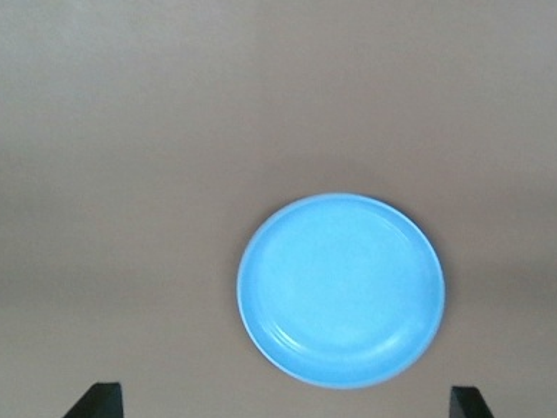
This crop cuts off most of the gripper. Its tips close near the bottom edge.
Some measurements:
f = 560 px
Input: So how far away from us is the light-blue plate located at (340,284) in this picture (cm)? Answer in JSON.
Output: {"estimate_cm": 54.1}
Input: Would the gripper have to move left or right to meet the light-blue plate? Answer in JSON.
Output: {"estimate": "right"}
